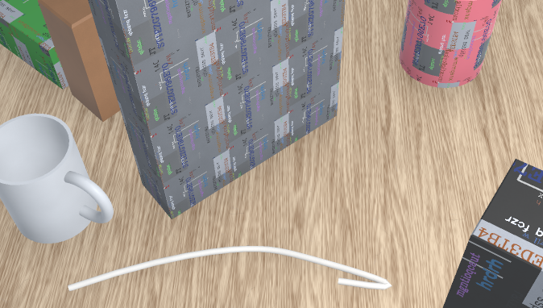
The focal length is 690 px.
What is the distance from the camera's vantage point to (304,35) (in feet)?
1.84

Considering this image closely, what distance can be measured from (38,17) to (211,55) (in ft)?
0.93

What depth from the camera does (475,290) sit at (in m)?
0.38

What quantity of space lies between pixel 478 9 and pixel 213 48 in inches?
10.11

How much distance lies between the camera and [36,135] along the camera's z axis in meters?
0.59

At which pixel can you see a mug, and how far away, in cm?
(50, 194), 54.6 cm

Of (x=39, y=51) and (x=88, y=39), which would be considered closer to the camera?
(x=88, y=39)

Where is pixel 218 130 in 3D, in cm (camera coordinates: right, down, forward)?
(-4.4, -2.0, 56.7)

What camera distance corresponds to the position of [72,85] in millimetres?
683

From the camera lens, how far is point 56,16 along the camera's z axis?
1.952ft

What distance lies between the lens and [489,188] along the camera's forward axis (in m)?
0.62

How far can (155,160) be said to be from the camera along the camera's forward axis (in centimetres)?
54.2

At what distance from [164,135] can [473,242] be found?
26.0 centimetres

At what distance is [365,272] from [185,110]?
197mm

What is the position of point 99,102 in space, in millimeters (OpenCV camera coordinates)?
(-166, -49, 660)

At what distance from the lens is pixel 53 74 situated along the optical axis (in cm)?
70.0
